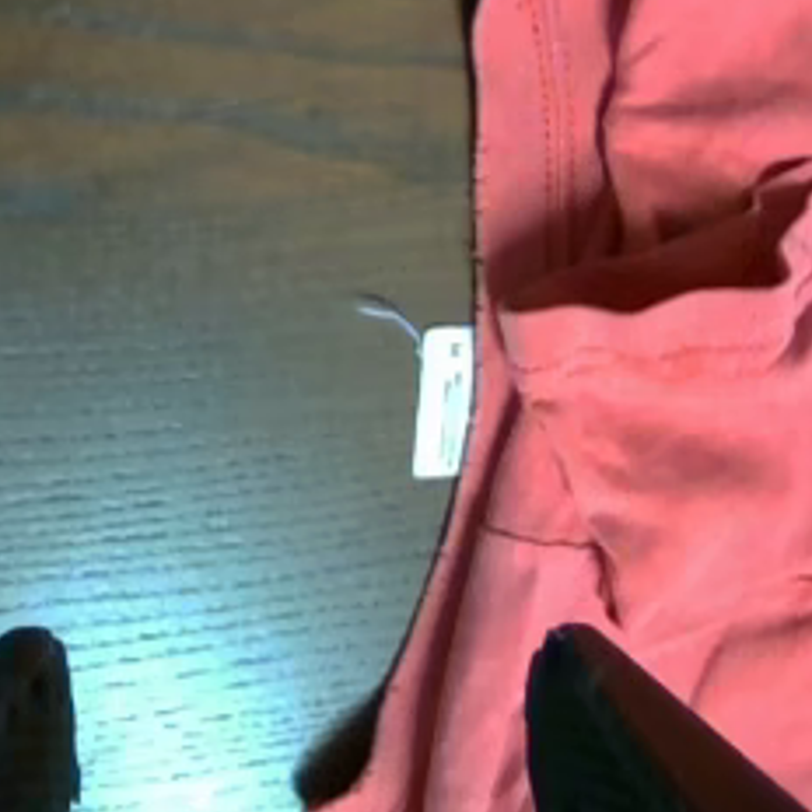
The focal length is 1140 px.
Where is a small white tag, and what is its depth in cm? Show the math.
Position in the image: (446, 348)
Endpoints: (439, 476), (450, 325)
Size in the image = √((450 - 439)² + (476 - 325)²) = 151 px
Physical size ≈ 3.2 cm
Depth = focal length × physical size / size in the image = 1140 × 3.2 / 151 = 24.2 cm
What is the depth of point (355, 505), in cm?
23.8
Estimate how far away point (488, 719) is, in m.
0.250
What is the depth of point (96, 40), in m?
0.205
